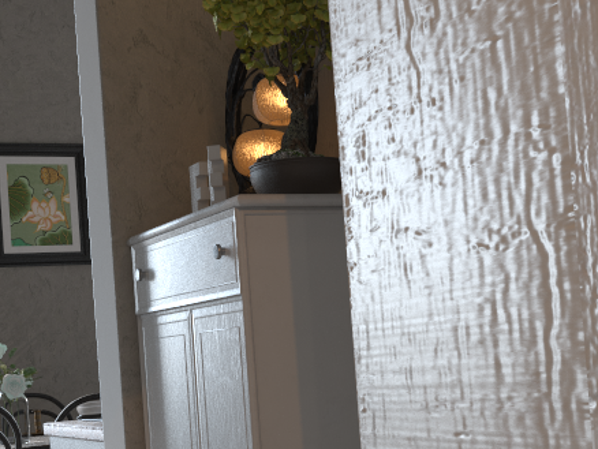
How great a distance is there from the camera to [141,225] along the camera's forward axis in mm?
2772

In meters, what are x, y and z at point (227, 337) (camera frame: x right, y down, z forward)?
(-0.13, 0.21, 2.25)

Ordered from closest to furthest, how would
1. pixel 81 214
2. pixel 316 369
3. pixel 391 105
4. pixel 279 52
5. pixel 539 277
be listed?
pixel 539 277
pixel 391 105
pixel 316 369
pixel 279 52
pixel 81 214

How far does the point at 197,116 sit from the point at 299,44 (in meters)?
0.47

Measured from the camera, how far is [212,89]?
114 inches

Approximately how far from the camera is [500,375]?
759mm

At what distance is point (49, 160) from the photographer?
616 centimetres

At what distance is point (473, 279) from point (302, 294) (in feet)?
4.68

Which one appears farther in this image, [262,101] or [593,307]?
[262,101]

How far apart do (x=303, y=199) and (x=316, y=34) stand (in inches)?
15.3

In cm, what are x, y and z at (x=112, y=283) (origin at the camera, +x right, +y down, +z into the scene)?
(-42, 13, 274)

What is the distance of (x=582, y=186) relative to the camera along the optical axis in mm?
686

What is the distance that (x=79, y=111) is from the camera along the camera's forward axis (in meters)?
6.27

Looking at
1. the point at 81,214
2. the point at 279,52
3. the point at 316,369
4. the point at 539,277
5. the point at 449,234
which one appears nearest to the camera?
the point at 539,277

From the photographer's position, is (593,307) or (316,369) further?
(316,369)

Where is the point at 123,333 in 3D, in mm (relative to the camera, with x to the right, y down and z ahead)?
(-395, 247, 2720)

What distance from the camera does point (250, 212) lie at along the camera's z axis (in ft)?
7.15

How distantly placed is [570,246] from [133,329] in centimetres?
212

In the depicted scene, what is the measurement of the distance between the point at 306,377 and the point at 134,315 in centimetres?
68

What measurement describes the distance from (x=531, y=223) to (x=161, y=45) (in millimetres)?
2209

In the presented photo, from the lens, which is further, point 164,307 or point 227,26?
point 164,307

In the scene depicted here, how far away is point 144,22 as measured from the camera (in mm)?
2841

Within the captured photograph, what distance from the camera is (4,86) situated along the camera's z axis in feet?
20.1
